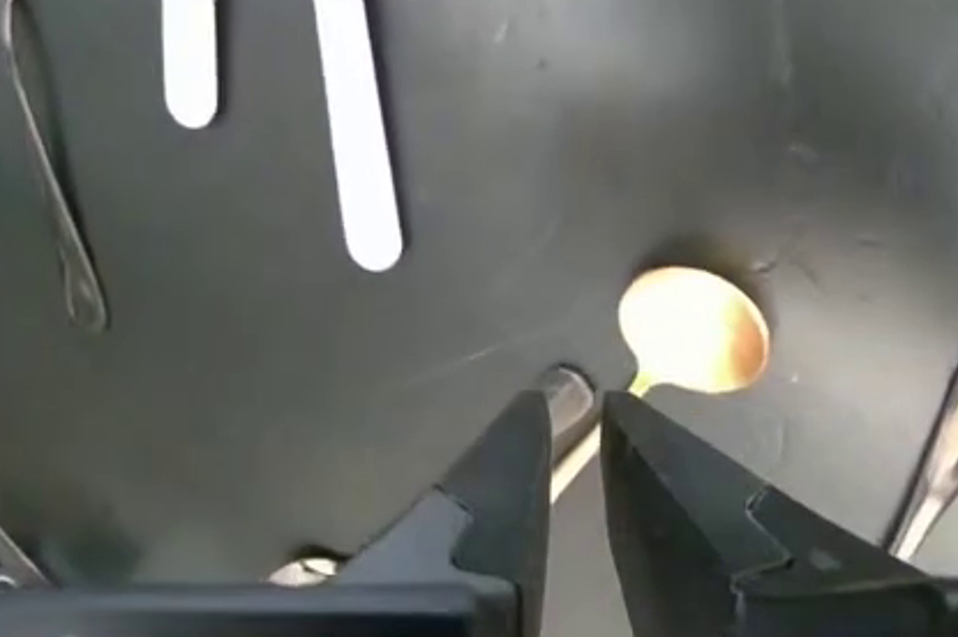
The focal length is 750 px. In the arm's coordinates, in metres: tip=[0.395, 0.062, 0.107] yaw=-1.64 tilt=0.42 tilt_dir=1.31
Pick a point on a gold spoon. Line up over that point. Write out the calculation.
Gold spoon: pixel (693, 326)
Spot straight below the gripper: (699, 285)
Offset right in the image ≈ -0.001 m
Offset up in the image ≈ -0.012 m
Image right, in the arm's axes = (cos(yaw), sin(yaw)) = (cos(-1.64), sin(-1.64)) = (-0.069, -0.998)
Image up, in the arm's axes = (-sin(yaw), cos(yaw)) = (0.998, -0.069)
Move = offset right × image right + offset up × image up = -0.001 × (-0.069, -0.998) + (-0.012) × (0.998, -0.069) = (-0.012, 0.002) m
Goal = tip + move = (0.395, 0.062) + (-0.012, 0.002) = (0.383, 0.064) m
Distance to move = √((-0.012)² + 0.002²) = 0.012 m
Lined up before moving (within 0.02 m)? 0.012 < 0.02, so yes
